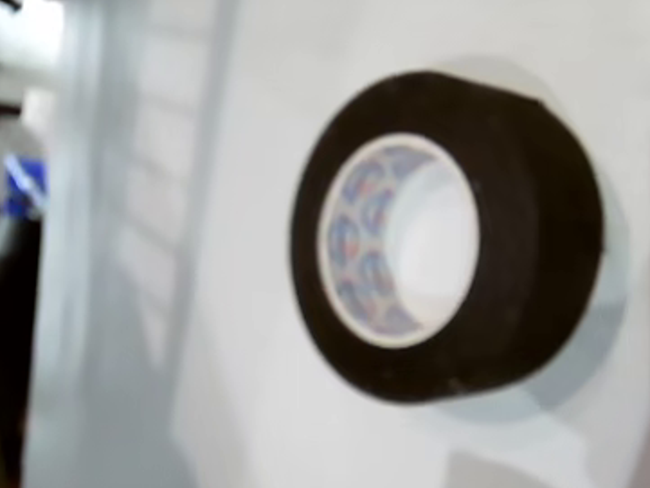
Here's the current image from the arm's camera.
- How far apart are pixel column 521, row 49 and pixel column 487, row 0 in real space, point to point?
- approx. 0.6 inches
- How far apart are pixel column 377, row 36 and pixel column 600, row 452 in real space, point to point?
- approx. 4.7 inches
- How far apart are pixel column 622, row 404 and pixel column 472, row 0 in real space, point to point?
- approx. 3.8 inches
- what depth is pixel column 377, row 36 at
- approx. 5.2 inches
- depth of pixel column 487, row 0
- approx. 4.3 inches
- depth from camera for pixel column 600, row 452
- approx. 3.8 inches
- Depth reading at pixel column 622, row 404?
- approx. 3.7 inches
